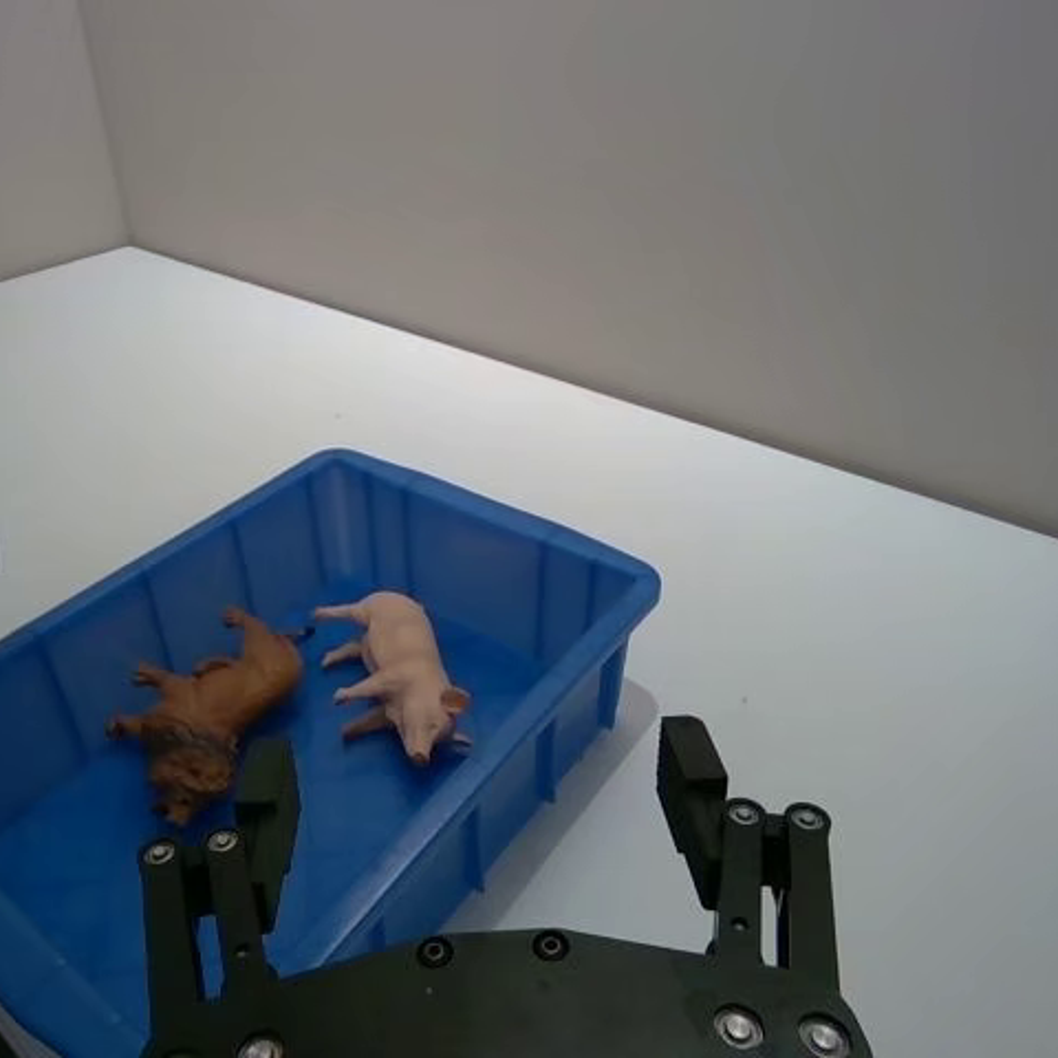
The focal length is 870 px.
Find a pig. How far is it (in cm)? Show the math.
Pixel: (419, 704)
Endpoints: (336, 696), (441, 665)
Apparent span = √((441 - 336)² + (696 - 665)²) = 109 px
Real span ≈ 4.4 cm
Distance from the camera = focal length × real span / apparent span = 870 × 4.4 / 109 = 35.1 cm
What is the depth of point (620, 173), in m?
0.537
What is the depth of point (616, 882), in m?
0.308
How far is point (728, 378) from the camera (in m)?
0.556
